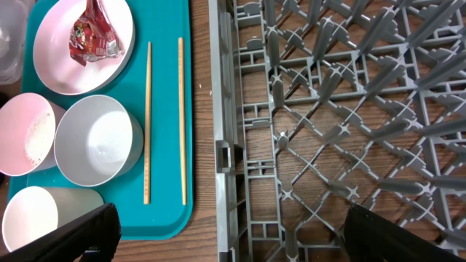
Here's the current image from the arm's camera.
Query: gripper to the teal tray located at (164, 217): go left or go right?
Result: left
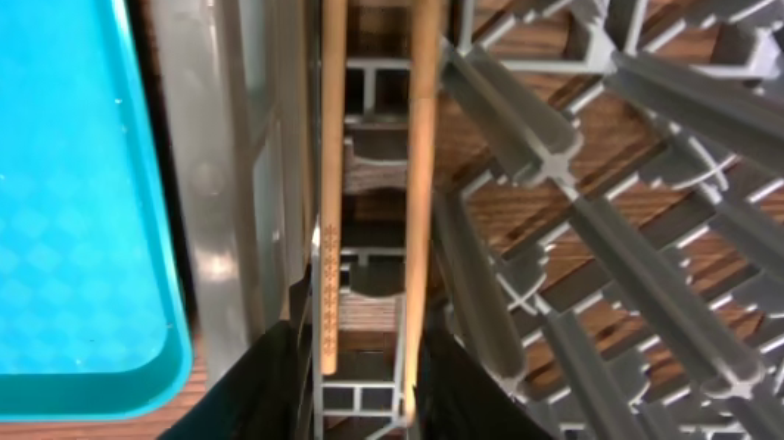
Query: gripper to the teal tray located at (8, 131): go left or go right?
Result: left
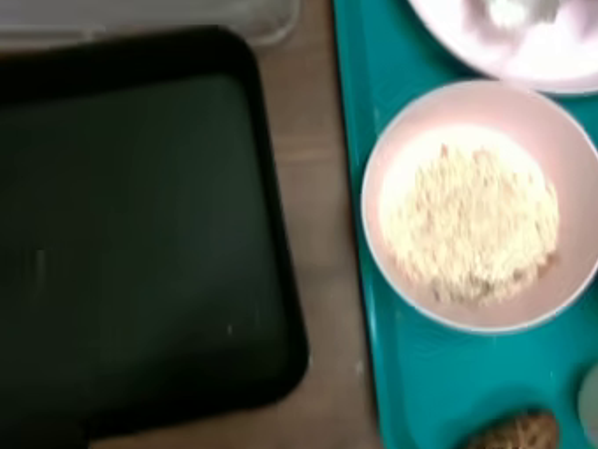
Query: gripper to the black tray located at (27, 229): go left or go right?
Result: left
